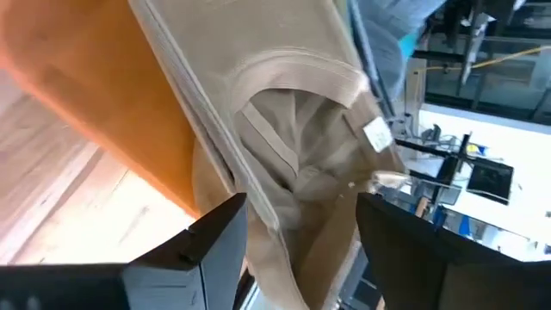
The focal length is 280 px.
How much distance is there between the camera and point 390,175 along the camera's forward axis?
9.08 inches

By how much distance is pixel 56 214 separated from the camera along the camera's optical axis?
0.15m

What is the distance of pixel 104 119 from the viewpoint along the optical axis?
0.520 ft

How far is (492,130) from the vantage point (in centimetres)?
379.6

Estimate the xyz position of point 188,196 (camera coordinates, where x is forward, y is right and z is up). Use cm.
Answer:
(22.6, -7.5, -3.4)

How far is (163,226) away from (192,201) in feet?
0.10

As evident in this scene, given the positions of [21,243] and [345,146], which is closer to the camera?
[21,243]

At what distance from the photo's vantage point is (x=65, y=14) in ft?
0.43

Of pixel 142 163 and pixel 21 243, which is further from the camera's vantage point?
pixel 142 163

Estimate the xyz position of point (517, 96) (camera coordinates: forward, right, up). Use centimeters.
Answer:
(361.7, 311.3, 76.4)

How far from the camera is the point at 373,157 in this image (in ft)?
0.77

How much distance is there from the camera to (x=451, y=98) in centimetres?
427.1

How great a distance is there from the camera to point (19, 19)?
4.71 inches

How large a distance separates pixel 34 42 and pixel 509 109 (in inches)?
192.48

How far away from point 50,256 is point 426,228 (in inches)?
7.60

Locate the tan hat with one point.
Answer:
(302,164)

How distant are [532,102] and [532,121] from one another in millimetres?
255

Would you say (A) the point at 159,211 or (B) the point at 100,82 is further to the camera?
(A) the point at 159,211
